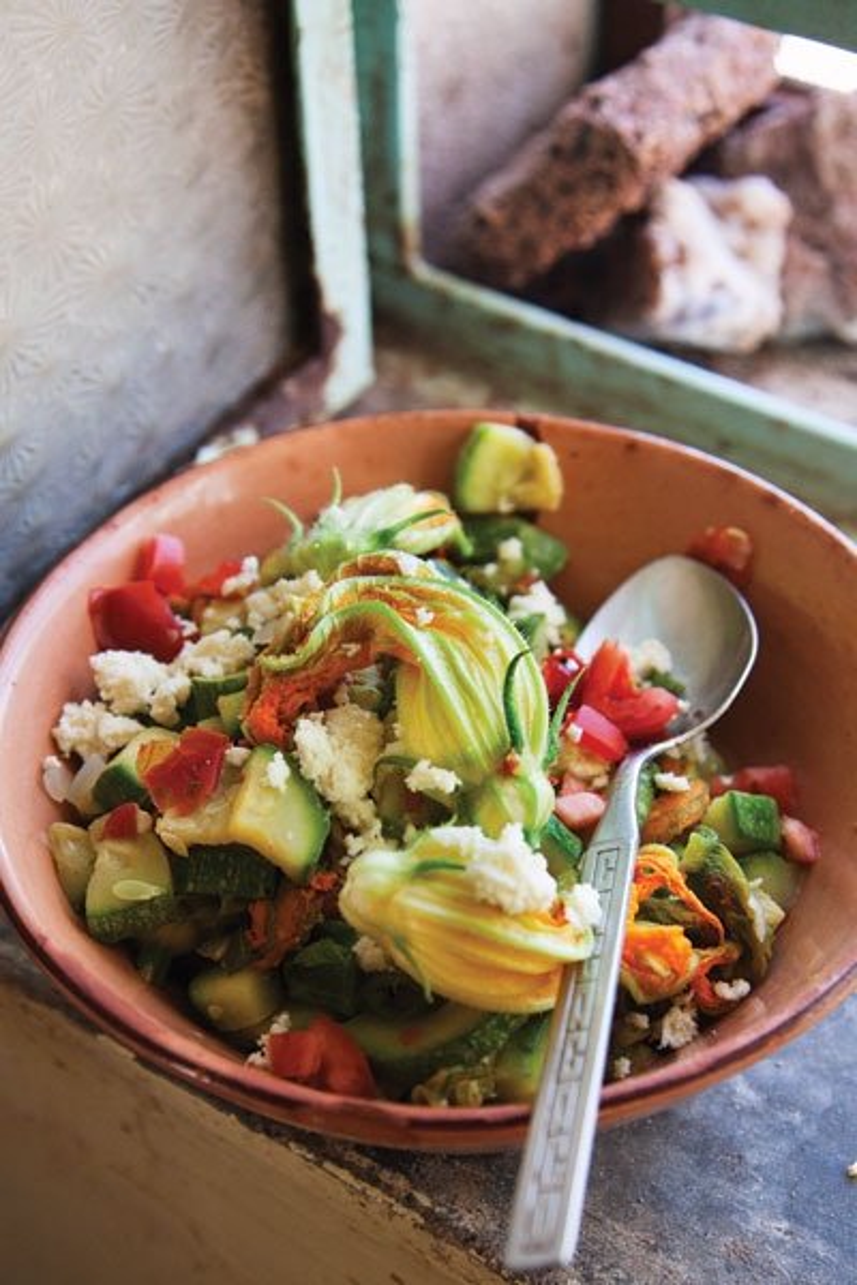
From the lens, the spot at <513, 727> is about 532 mm away.
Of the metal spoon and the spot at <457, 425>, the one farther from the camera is the spot at <457, 425>.
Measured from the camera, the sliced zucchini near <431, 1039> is 521 mm away.
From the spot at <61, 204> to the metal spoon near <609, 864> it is 244 mm.
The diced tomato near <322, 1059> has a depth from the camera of 524 mm.
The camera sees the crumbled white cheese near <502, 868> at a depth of 496 mm.
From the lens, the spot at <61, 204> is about 630 mm away.
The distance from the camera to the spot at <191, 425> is 727 mm.
